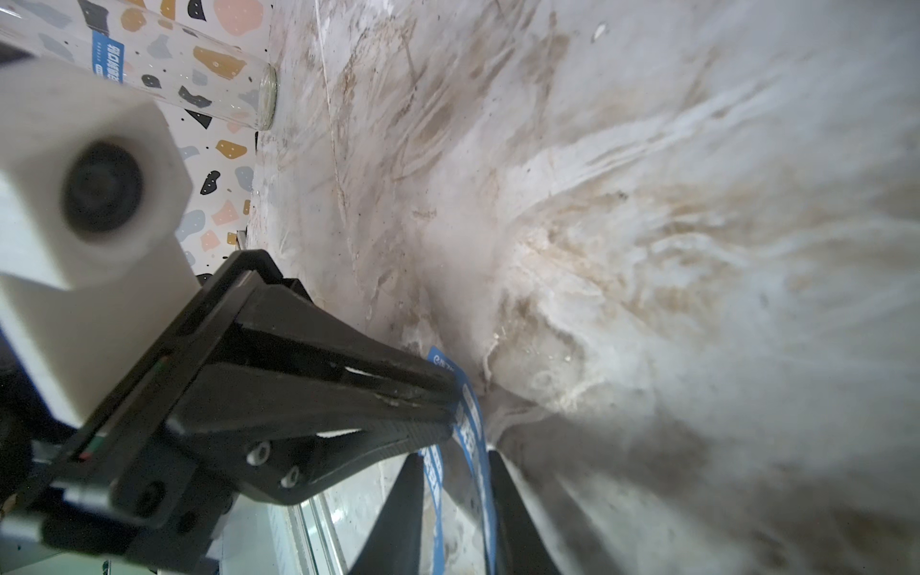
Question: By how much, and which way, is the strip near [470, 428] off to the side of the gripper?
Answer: Right by 0.5 centimetres.

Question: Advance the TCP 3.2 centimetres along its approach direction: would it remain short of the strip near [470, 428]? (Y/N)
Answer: N.

